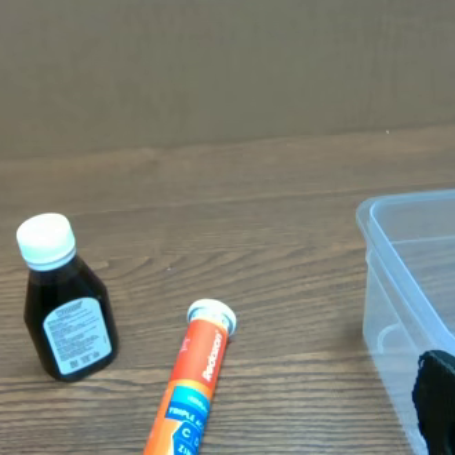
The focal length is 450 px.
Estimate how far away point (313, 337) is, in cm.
31.0
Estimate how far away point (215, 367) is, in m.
0.270
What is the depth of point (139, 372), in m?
0.297
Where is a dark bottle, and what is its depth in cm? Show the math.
Position in the image: (68, 310)
Edges: (24, 310), (100, 280)
Span in pixels = sqrt((100 - 24)^2 + (310 - 280)^2) = 82 px
Actual span ≈ 4.7 cm
Depth = focal length * actual span / span in pixels = 450 * 4.7 / 82 = 25.8 cm
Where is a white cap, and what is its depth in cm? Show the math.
Position in the image: (47, 241)
Edges: (37, 215), (55, 267)
Span in pixels = sqrt((55 - 37)^2 + (267 - 215)^2) = 55 px
Actual span ≈ 3.3 cm
Depth = focal length * actual span / span in pixels = 450 * 3.3 / 55 = 27.0 cm
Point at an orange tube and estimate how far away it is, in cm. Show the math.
Position in the image: (185, 408)
Edges: (171, 374), (214, 388)
Span in pixels = sqrt((214 - 171)^2 + (388 - 374)^2) = 45 px
Actual span ≈ 2.6 cm
Depth = focal length * actual span / span in pixels = 450 * 2.6 / 45 = 26.0 cm
